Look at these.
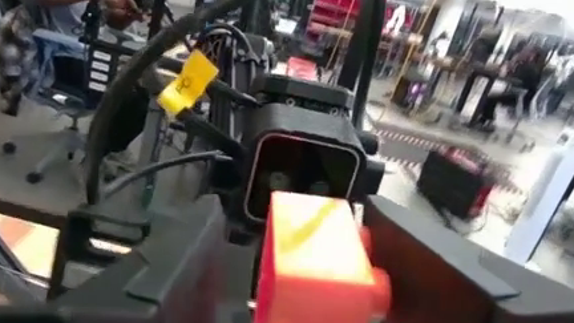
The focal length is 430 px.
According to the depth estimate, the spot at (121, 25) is 182 cm from the camera.
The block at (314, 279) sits 8 cm from the camera.
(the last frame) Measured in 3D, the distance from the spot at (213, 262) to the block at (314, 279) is 3 cm.
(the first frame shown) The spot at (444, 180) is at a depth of 343 cm.
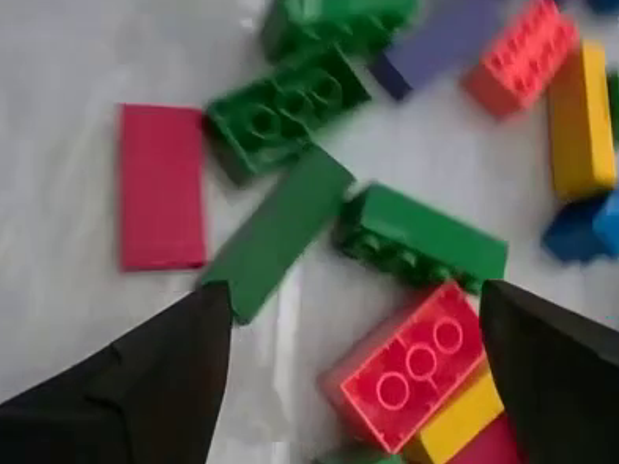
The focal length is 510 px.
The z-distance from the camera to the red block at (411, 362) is 20 cm.
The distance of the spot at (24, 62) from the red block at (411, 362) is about 19 cm.
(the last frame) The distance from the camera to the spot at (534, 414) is 9 cm.
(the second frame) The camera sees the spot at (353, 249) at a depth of 20 cm.
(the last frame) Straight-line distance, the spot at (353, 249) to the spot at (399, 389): 6 cm.
